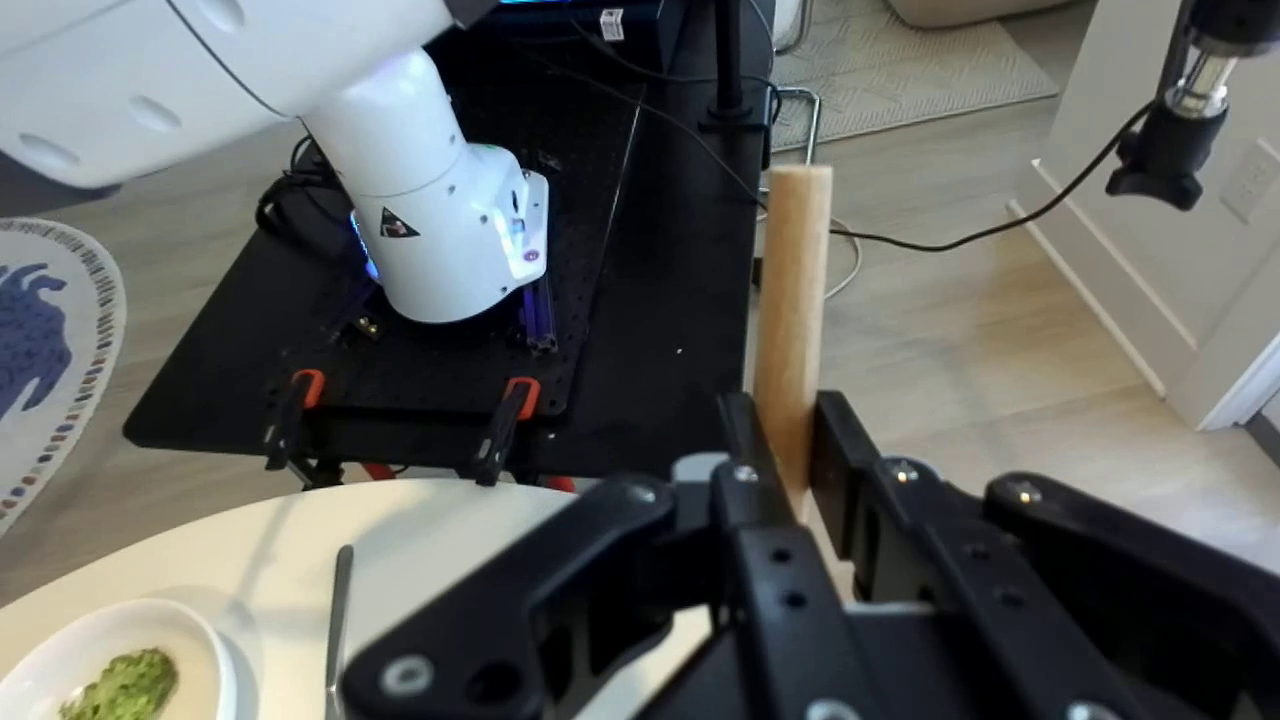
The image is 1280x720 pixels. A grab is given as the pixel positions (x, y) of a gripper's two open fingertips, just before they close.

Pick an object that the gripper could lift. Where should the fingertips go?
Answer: [[459, 459], [541, 429]]

